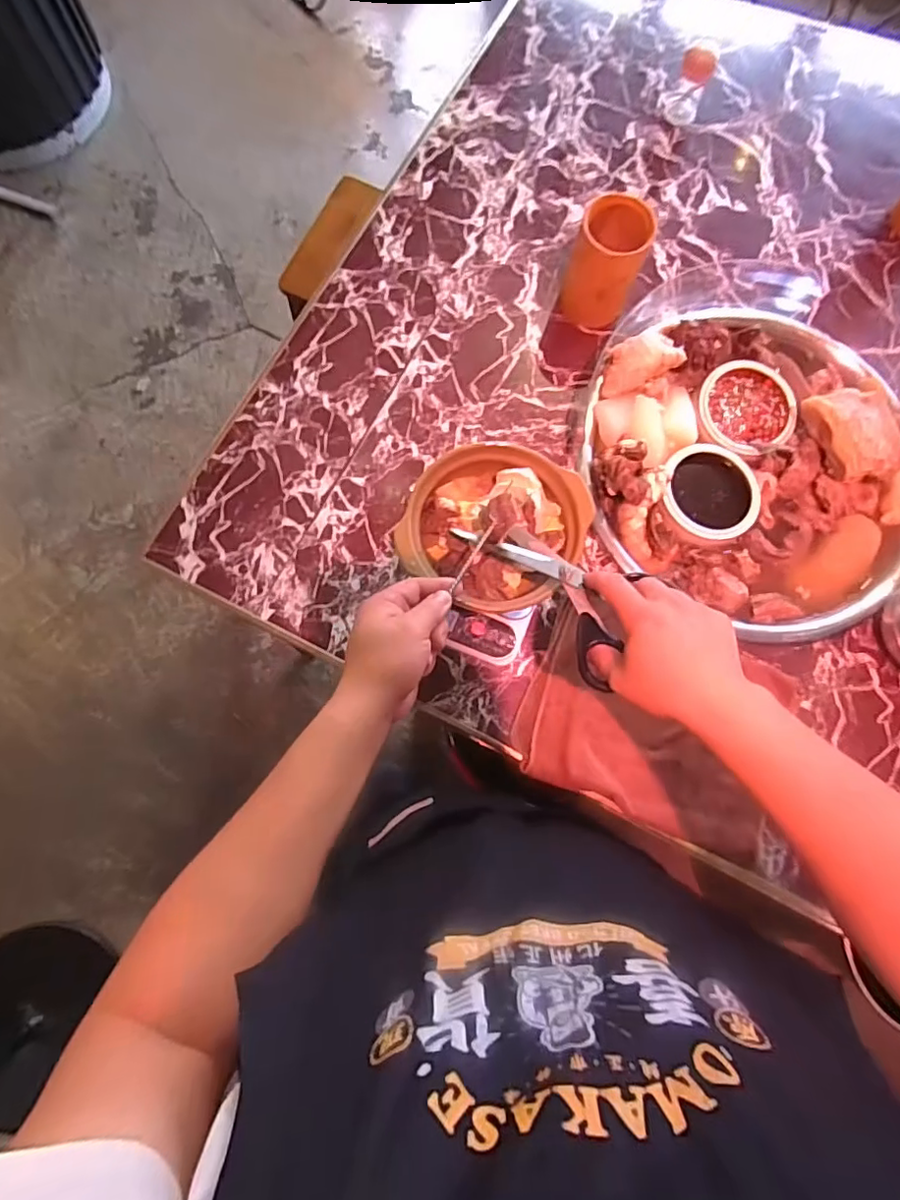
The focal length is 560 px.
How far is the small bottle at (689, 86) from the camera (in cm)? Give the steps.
Edge pixels: (704, 46), (679, 126)
Actual span ~ 11.8 cm
Apparent span = sqrt((704 - 679)**2 + (126 - 46)**2) = 84 px
Depth = focal length * actual span / apparent span = 560 * 11.8 / 84 = 78.7 cm
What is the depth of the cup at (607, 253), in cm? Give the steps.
Edge pixels: (631, 195), (583, 331)
Actual span ~ 17.7 cm
Apparent span = sqrt((631 - 583)**2 + (331 - 195)**2) = 144 px
Depth = focal length * actual span / apparent span = 560 * 17.7 / 144 = 68.8 cm
